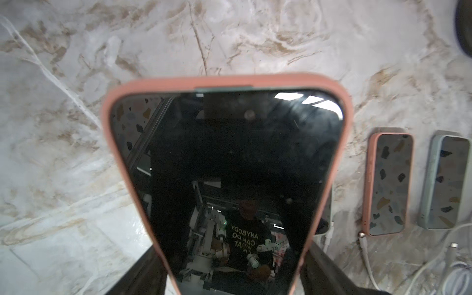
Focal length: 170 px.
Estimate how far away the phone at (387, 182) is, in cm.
24.3
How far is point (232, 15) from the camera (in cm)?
19.5
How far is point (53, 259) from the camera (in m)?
0.178
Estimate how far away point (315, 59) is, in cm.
22.1
